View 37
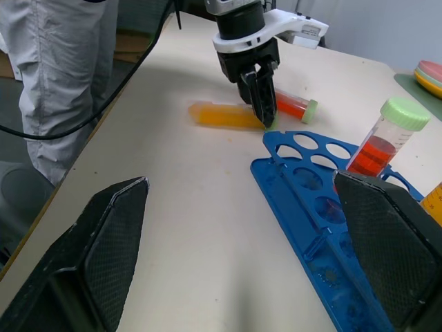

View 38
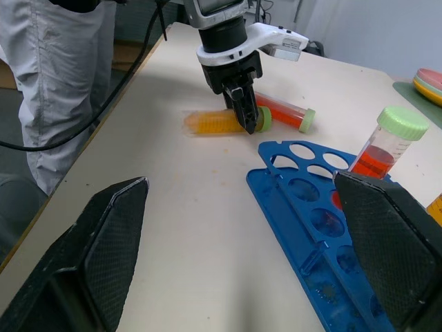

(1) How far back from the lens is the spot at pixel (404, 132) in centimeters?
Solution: 20.4 cm
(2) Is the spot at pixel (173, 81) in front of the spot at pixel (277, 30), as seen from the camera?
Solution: nope
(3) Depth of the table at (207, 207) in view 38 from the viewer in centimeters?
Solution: 25.1 cm
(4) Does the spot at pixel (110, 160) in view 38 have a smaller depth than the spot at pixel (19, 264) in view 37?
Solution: nope
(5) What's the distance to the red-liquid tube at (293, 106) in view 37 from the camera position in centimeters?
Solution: 38.3 cm
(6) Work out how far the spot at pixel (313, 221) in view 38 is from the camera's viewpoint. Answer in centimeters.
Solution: 21.2 cm
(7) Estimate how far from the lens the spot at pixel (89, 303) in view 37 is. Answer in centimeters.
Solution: 5.9 cm
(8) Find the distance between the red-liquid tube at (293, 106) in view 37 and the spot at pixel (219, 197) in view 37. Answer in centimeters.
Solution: 19.8 cm
